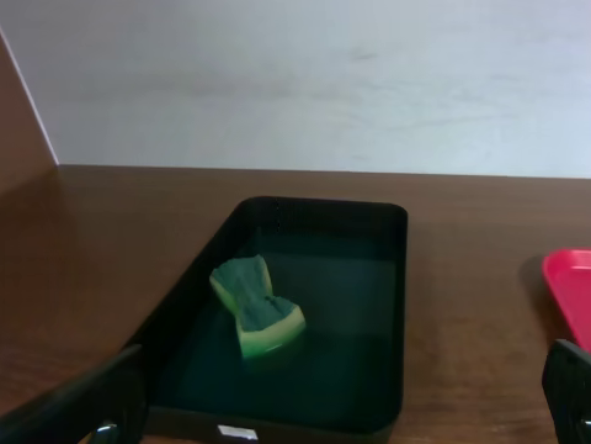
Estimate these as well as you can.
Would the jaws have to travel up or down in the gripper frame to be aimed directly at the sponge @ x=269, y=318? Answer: down
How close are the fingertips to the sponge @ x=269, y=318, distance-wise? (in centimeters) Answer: 22.4 cm
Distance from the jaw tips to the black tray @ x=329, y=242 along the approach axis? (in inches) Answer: 12.7 in
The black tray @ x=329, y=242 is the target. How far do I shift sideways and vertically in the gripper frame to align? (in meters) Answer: left: 0.025 m; down: 0.145 m
